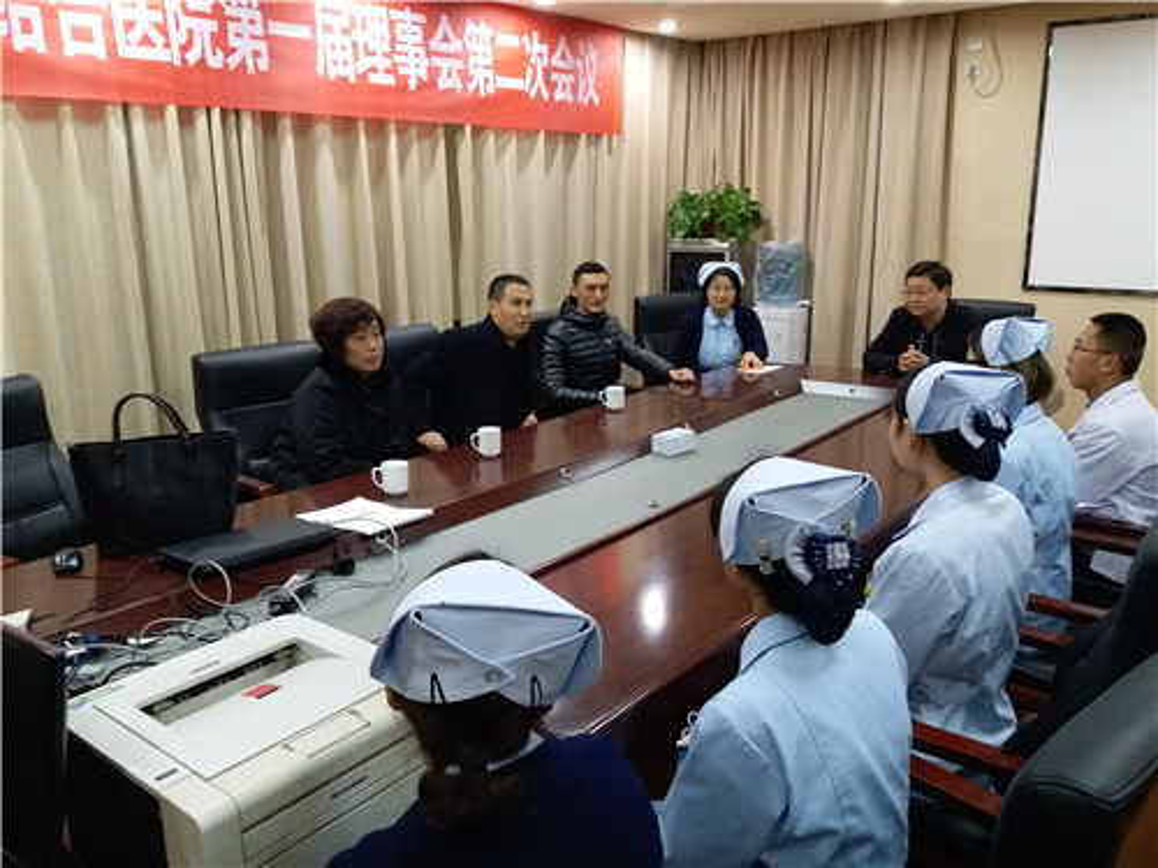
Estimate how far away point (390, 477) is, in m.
2.66
